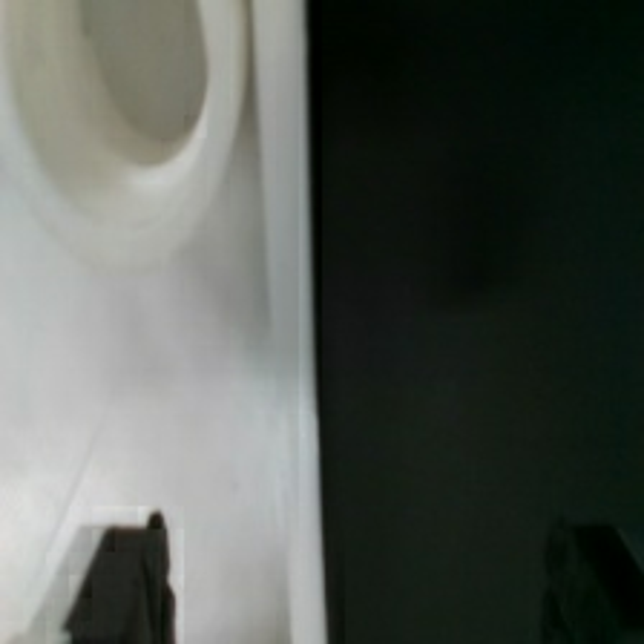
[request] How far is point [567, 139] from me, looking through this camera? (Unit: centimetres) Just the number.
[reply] 9.5
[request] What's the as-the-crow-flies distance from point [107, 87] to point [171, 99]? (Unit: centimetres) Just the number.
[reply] 1.1
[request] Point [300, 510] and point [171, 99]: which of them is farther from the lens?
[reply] point [300, 510]
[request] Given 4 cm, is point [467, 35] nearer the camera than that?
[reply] no
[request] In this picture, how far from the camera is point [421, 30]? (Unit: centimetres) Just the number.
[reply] 8.7
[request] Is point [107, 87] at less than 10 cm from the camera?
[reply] yes
